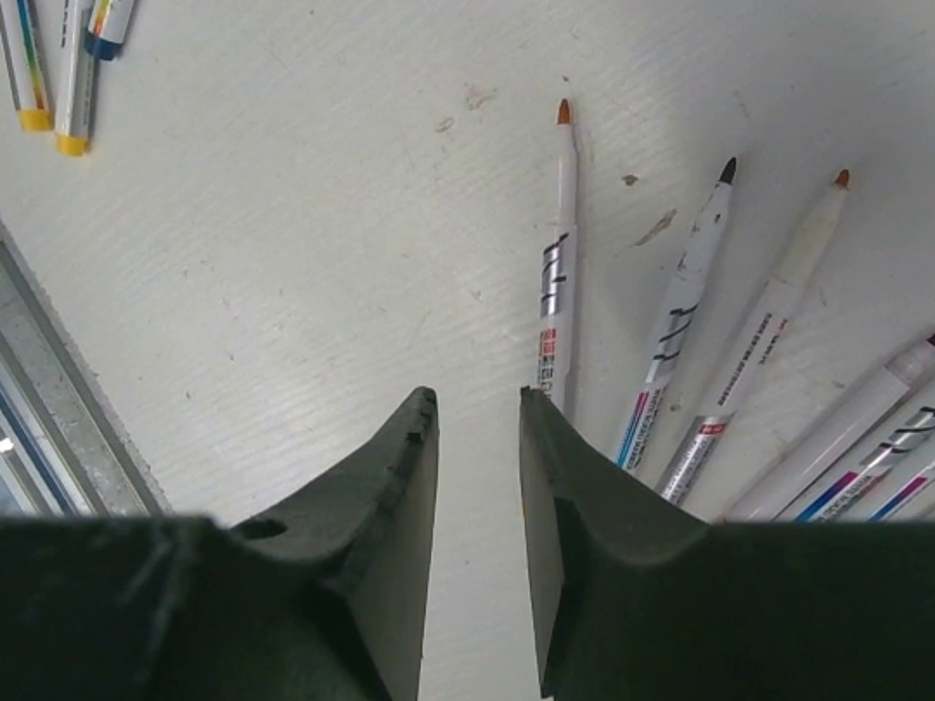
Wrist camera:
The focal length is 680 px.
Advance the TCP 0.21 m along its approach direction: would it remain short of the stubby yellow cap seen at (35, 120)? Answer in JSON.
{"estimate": false}
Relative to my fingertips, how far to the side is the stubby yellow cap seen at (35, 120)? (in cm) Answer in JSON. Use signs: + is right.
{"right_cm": -16.7}
